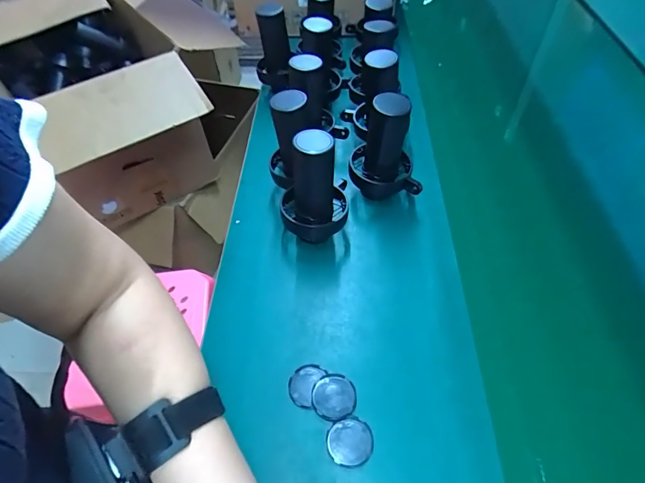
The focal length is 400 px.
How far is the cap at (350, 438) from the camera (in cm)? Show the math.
Edges: (351, 416), (351, 467)
Real size ~ 5.6 cm
Size in pixels = 467 - 416 = 51 px
Distance = focal length * real size / size in pixels = 400 * 5.6 / 51 = 43.9 cm
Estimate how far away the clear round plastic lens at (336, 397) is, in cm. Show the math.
Edges: (333, 373), (333, 421)
Real size ~ 5.6 cm
Size in pixels = 421 - 373 = 48 px
Distance = focal length * real size / size in pixels = 400 * 5.6 / 48 = 46.7 cm
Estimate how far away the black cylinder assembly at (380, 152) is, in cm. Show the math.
Edges: (383, 92), (383, 199)
Real size ~ 16.3 cm
Size in pixels = 199 - 92 = 107 px
Distance = focal length * real size / size in pixels = 400 * 16.3 / 107 = 60.9 cm
